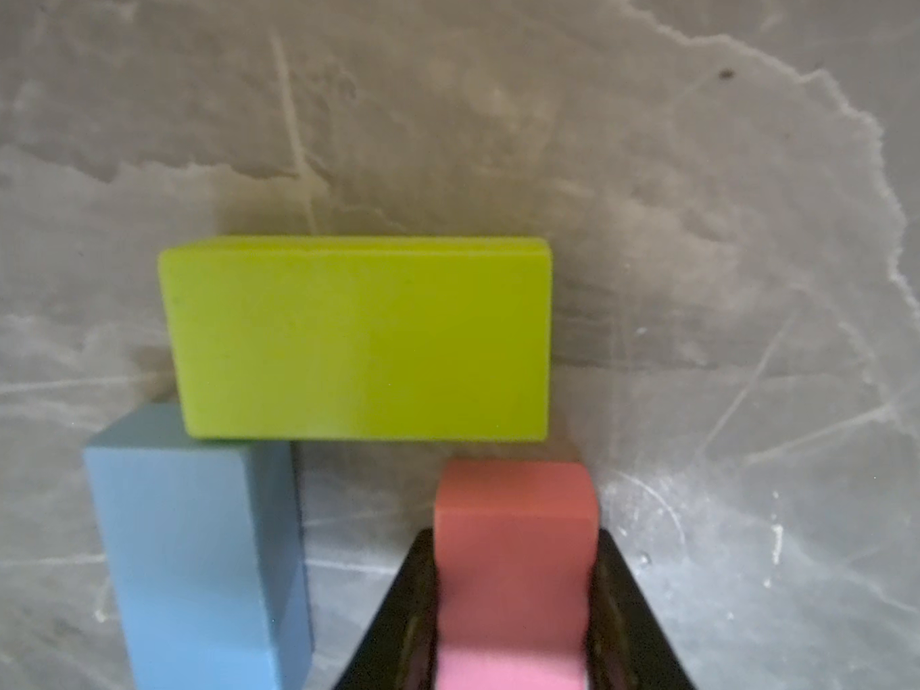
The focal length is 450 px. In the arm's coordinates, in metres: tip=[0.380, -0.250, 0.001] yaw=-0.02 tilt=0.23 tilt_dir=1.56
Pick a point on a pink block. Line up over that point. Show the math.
Pink block: pixel (512, 668)
Spot straight below the gripper: (504, 555)
Error right in the picture ≈ 0.001 m
Error up in the picture ≈ -0.010 m
Picture right, in the arm's axes = (cos(yaw), sin(yaw)) = (cos(-0.02), sin(-0.02)) = (1.000, -0.020)
Picture up, in the arm's axes = (-sin(yaw), cos(yaw)) = (0.020, 1.000)
Move = error right × picture right + error up × picture up = 0.001 × (1.000, -0.020) + (-0.010) × (0.020, 1.000) = (0.001, -0.010) m
Goal = tip + move = (0.380, -0.250) + (0.001, -0.010) = (0.381, -0.260) m
Distance to move = √(0.001² + (-0.010)²) = 0.010 m
Lined up before moving (within 0.02 m)? 0.010 < 0.02, so yes
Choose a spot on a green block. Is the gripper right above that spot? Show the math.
Green block: pixel (357, 336)
Spot straight below the gripper: (504, 555)
Error right in the picture ≈ -0.024 m
Error up in the picture ≈ 0.049 m
Picture right, in the arm's axes = (cos(yaw), sin(yaw)) = (cos(-0.02), sin(-0.02)) = (1.000, -0.020)
Picture up, in the arm's axes = (-sin(yaw), cos(yaw)) = (0.020, 1.000)
Move = error right × picture right + error up × picture up = -0.024 × (1.000, -0.020) + 0.049 × (0.020, 1.000) = (-0.023, 0.049) m
Goal = tip + move = (0.380, -0.250) + (-0.023, 0.049) = (0.357, -0.201) m
Distance to move = √((-0.023)² + 0.049²) = 0.054 m
Lined up (within 0.02 m)? 0.054 ≥ 0.02, so no
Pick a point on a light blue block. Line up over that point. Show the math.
Light blue block: pixel (195, 558)
Spot straight below the gripper: (504, 555)
Error right in the picture ≈ -0.056 m
Error up in the picture ≈ 0.009 m
Picture right, in the arm's axes = (cos(yaw), sin(yaw)) = (cos(-0.02), sin(-0.02)) = (1.000, -0.020)
Picture up, in the arm's axes = (-sin(yaw), cos(yaw)) = (0.020, 1.000)
Move = error right × picture right + error up × picture up = -0.056 × (1.000, -0.020) + 0.009 × (0.020, 1.000) = (-0.056, 0.010) m
Goal = tip + move = (0.380, -0.250) + (-0.056, 0.010) = (0.324, -0.240) m
Distance to move = √((-0.056)² + 0.010²) = 0.057 m
Lined up before moving (within 0.02 m)? 0.057 ≥ 0.02, so no
